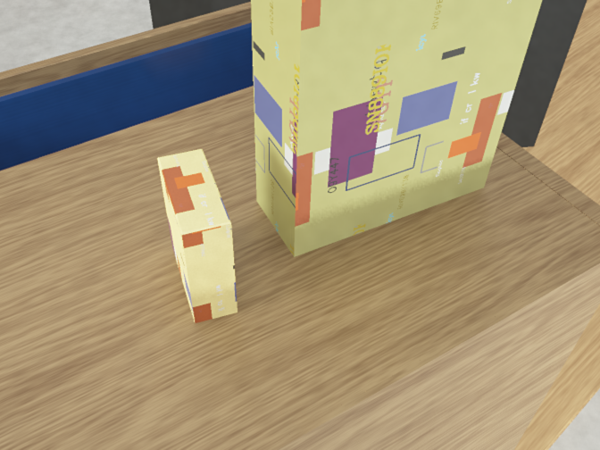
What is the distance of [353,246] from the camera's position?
0.453 m

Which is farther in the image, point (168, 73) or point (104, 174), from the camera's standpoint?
point (168, 73)

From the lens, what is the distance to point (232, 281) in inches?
15.26

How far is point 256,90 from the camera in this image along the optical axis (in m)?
0.406

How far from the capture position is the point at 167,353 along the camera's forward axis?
389mm

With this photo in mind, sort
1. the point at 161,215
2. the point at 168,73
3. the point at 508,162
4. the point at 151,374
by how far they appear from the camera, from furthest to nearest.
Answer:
1. the point at 168,73
2. the point at 508,162
3. the point at 161,215
4. the point at 151,374

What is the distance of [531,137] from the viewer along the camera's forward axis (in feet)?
3.589

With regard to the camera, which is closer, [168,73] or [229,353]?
[229,353]

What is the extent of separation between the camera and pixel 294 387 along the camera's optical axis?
1.232 ft

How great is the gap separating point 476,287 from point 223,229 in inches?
7.03

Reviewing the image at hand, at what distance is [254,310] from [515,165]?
0.801 feet

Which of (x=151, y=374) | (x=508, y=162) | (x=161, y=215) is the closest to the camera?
(x=151, y=374)

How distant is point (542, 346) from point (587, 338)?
572mm

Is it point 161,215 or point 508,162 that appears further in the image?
point 508,162

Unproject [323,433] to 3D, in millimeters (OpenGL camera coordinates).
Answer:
(13, -118, -371)

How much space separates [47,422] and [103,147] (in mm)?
237

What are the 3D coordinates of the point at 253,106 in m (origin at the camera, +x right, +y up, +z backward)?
(-0.040, 0.102, -0.563)

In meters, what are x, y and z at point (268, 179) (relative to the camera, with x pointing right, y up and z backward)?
(-0.021, 0.031, -0.440)

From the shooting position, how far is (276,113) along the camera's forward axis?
1.274ft

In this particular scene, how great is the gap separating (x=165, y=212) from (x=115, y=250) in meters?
0.047

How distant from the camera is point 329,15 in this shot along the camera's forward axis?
324mm

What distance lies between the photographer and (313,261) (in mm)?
443

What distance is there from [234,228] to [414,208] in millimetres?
130
